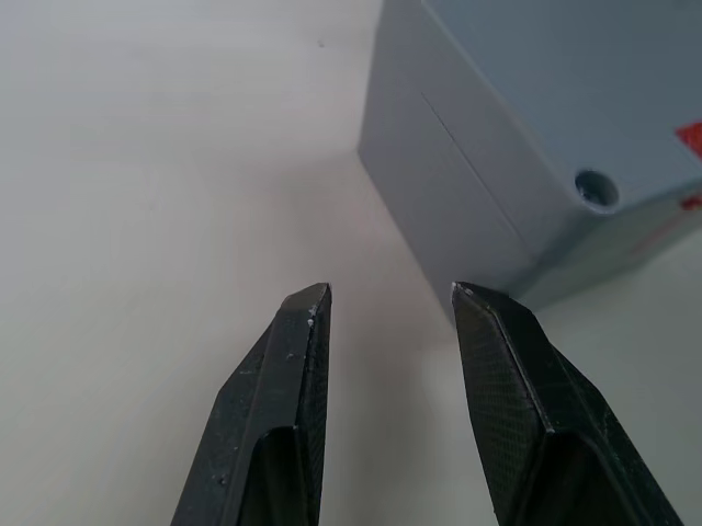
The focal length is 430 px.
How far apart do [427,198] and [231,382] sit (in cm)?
6.2

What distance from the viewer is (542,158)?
6.8cm

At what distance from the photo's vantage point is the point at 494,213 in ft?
0.270

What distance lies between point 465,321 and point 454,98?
1.74 inches

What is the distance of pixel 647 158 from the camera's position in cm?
7.1

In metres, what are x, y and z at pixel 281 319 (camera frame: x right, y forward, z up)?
(-0.012, 0.075, -0.010)

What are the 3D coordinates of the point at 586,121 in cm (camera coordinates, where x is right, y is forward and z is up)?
(4.0, 7.3, 2.4)

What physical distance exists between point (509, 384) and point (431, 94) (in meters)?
0.059

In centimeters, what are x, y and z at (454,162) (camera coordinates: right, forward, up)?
(2.1, 8.9, 2.0)

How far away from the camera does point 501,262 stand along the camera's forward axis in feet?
0.280

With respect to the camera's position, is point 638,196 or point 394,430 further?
point 394,430

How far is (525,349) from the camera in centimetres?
6.8

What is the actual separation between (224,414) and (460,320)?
0.052 meters

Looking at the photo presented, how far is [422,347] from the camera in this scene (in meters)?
0.112

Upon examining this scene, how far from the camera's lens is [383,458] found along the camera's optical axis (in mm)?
91

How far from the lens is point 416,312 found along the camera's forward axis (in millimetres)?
118

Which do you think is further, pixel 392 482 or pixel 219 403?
pixel 392 482

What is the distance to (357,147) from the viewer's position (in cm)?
14.4

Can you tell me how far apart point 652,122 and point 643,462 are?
0.056 metres

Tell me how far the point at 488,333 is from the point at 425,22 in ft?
0.201
